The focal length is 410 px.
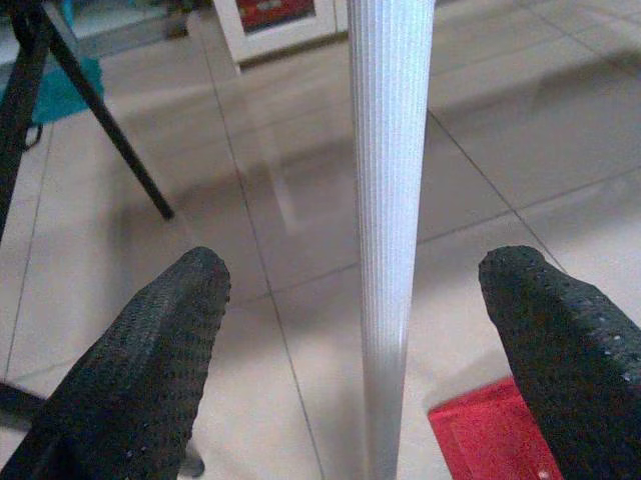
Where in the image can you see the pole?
(389,200)

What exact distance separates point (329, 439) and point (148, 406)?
0.665m

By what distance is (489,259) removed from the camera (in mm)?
99

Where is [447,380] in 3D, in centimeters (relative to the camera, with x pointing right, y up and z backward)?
(20.5, -23.9, -68.0)

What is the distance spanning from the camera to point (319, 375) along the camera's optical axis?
719mm

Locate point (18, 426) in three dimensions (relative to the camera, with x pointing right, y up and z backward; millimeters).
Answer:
(-262, -159, -338)

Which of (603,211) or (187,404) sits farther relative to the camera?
(603,211)

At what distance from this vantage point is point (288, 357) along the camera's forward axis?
744mm

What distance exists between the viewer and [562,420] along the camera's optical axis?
67 mm

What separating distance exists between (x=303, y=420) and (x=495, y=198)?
0.610 meters

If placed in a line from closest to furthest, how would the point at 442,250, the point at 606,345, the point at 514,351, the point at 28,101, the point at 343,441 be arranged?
the point at 606,345 < the point at 514,351 < the point at 28,101 < the point at 343,441 < the point at 442,250

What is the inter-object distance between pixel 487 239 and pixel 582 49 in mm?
701

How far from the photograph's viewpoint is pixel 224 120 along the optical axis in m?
1.135

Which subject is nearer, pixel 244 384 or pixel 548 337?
pixel 548 337

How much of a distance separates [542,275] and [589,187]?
0.965 metres

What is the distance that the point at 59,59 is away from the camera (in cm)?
63.7

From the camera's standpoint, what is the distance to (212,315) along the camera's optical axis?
8.9cm

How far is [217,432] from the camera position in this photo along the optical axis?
2.220 ft
